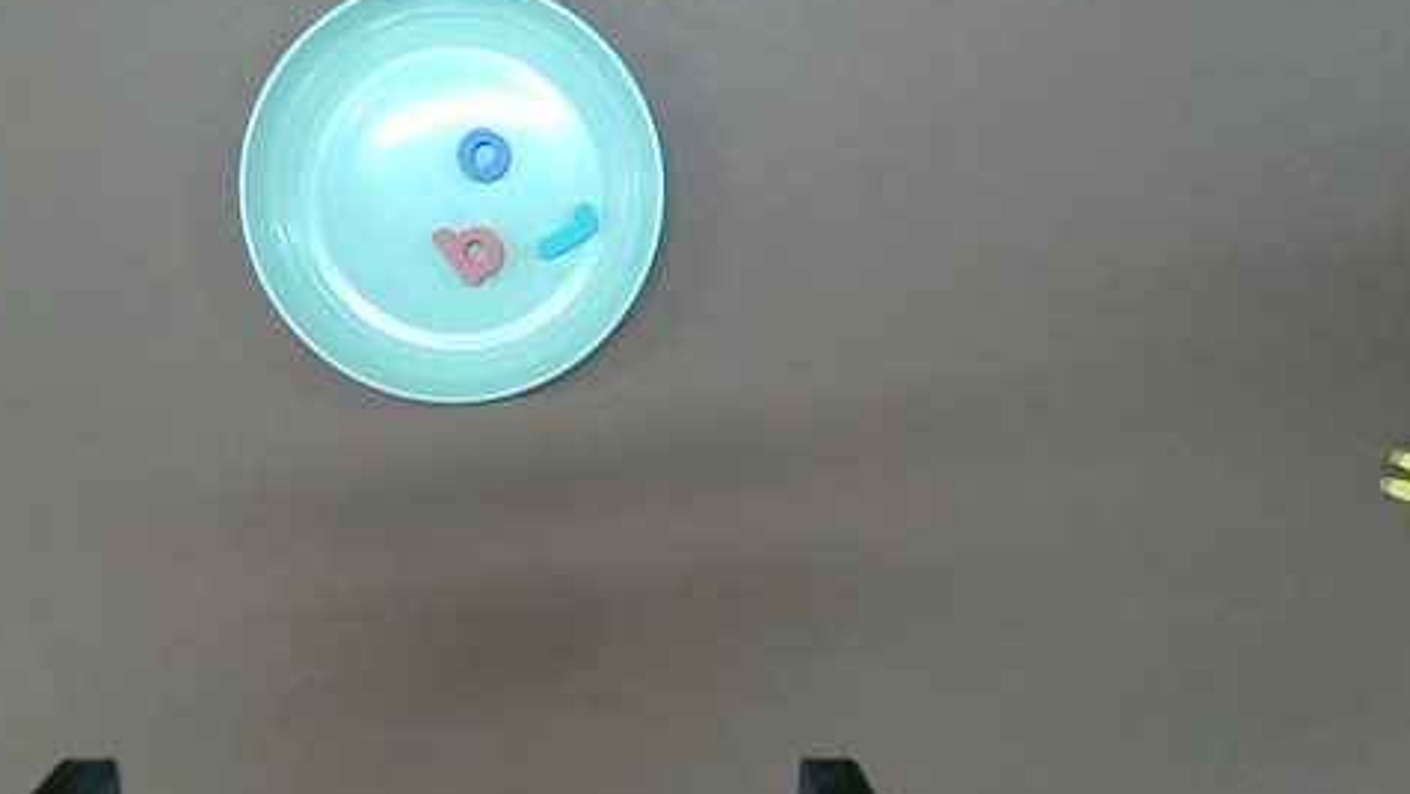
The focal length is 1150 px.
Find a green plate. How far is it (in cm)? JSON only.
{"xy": [451, 176], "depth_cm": 55.0}
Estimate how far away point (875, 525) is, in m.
0.57
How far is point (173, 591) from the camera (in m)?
0.58
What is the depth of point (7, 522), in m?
0.58
